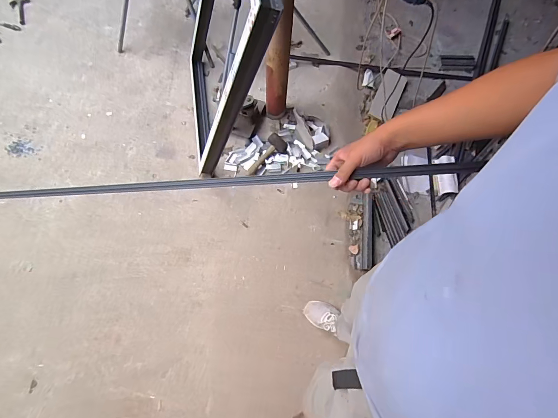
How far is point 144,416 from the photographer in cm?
126.1

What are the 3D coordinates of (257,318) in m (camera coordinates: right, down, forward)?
(-0.099, 0.491, 1.400)

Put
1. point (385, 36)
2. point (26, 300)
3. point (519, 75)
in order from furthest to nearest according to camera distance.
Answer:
point (385, 36), point (26, 300), point (519, 75)

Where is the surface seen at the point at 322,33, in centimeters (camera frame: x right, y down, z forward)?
(28.4, -114.3, 205.1)

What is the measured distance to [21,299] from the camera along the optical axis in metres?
1.41

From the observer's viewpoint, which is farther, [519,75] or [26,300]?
[26,300]

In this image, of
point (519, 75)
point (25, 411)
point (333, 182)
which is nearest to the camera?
point (519, 75)

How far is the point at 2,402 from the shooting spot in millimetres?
1276

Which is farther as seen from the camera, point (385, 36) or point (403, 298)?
point (385, 36)

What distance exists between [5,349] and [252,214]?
4.122 feet

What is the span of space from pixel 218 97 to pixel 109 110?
69.4cm

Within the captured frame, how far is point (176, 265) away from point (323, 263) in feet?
2.29

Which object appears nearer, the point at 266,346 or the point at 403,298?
the point at 403,298

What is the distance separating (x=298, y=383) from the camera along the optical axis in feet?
4.26

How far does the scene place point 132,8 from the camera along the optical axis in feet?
6.46

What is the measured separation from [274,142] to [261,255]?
1.890 feet

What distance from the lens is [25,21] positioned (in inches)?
75.14

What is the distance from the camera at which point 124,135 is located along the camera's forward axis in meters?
1.68

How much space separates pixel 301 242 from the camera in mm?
1522

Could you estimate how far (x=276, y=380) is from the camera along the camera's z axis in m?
1.31

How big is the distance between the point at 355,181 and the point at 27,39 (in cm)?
236.9

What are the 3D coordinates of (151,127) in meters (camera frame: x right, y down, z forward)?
(-0.709, -0.449, 1.709)

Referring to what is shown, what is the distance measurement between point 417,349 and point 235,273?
1.25 meters
